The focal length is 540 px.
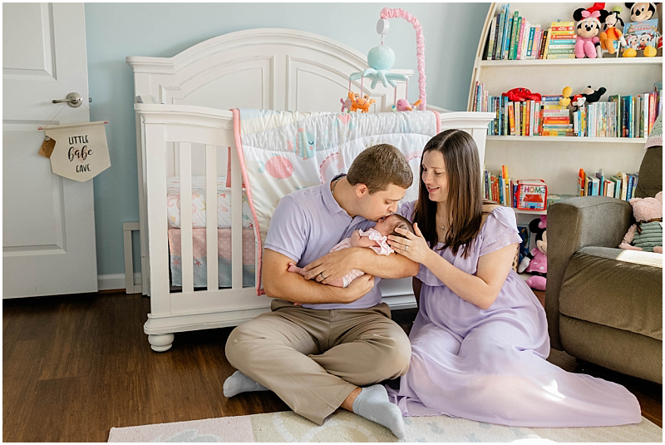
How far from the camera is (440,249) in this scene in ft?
5.40

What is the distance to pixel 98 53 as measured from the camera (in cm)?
234

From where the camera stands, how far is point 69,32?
223 cm

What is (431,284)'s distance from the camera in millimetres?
1662

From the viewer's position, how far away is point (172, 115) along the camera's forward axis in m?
1.69

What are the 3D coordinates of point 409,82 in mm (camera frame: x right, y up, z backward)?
(414, 752, -2891)

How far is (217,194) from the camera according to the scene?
188 centimetres

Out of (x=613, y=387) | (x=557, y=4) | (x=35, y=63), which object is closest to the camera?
(x=613, y=387)

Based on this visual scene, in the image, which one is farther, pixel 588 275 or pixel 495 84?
pixel 495 84

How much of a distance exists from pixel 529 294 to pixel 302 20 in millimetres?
1718

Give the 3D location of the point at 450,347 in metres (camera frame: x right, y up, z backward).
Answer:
(0.35, -0.36, -1.57)

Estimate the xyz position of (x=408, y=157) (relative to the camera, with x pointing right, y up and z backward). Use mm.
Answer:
(280, 239, -1977)

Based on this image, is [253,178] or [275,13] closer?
[253,178]

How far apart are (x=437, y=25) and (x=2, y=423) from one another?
259 centimetres

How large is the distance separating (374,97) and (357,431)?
189cm

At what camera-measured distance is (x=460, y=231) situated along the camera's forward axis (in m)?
1.61

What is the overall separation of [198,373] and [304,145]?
0.83 meters

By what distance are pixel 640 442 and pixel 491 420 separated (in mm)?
365

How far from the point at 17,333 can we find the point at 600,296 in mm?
1994

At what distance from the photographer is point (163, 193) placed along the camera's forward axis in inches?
68.6

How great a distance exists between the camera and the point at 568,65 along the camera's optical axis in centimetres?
284

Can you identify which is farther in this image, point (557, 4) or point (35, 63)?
point (557, 4)

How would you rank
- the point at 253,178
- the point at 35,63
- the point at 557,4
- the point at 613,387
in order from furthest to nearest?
1. the point at 557,4
2. the point at 35,63
3. the point at 253,178
4. the point at 613,387
